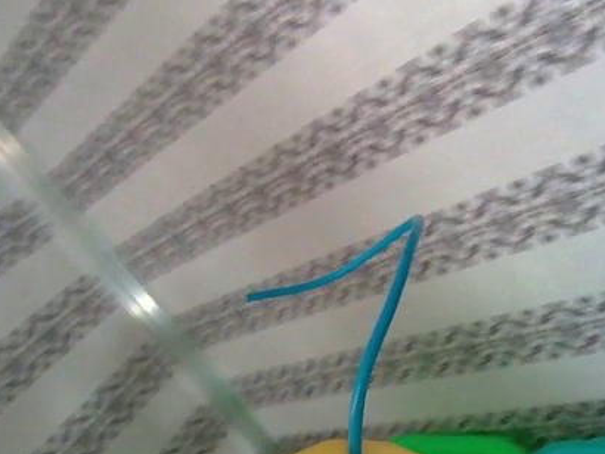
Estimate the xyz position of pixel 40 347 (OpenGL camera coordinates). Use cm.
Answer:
(-35.0, -16.2, -79.9)

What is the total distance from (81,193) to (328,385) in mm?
436

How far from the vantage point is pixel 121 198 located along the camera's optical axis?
798mm

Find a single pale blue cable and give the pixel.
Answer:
[379, 323]

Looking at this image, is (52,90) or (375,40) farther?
(52,90)

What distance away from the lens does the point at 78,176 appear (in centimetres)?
81.6

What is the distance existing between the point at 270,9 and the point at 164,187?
29.5 centimetres

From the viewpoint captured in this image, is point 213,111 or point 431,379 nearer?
point 213,111

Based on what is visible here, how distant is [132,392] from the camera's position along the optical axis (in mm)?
860

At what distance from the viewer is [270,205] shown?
0.669 m

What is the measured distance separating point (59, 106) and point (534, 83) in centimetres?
57.5

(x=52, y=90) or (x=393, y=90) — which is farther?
(x=52, y=90)

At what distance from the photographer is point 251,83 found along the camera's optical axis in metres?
0.588

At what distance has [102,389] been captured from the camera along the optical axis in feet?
2.733

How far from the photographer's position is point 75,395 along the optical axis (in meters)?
0.809

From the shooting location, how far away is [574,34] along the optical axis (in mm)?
415

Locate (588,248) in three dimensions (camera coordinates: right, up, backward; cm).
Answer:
(25.4, -1.9, -49.7)

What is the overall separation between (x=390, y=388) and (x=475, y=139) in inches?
14.91
